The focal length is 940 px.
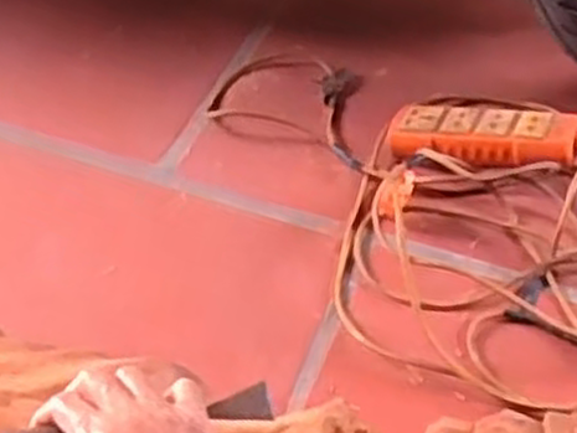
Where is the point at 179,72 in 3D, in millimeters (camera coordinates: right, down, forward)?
(-128, -169, 1100)

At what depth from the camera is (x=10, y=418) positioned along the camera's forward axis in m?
0.610

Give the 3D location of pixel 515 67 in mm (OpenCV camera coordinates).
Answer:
(264, -173, 1070)

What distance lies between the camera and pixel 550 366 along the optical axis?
829 millimetres

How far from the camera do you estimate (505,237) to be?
0.918m

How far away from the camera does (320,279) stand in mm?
891

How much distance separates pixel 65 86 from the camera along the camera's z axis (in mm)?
1078

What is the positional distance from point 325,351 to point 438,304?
0.117 metres

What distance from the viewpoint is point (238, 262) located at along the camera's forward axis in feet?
2.960

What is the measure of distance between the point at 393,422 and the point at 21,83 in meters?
0.580

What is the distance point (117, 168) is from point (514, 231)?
41.0 centimetres

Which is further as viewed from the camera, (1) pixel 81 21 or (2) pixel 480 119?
(1) pixel 81 21

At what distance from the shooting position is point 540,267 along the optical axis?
0.891 metres

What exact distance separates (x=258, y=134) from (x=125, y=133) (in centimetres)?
17.4

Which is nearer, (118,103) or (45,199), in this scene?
(45,199)

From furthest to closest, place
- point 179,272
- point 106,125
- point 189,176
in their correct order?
point 106,125
point 189,176
point 179,272

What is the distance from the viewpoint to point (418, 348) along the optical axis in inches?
32.23

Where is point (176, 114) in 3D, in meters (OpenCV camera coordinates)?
(-0.130, -0.119, 1.103)

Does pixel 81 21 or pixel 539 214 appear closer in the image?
pixel 539 214

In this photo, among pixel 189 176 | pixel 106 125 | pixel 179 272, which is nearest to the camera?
pixel 179 272

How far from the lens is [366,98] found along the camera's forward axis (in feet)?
3.492

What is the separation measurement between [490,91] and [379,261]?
29.2 cm

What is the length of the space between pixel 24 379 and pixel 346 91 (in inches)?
22.15
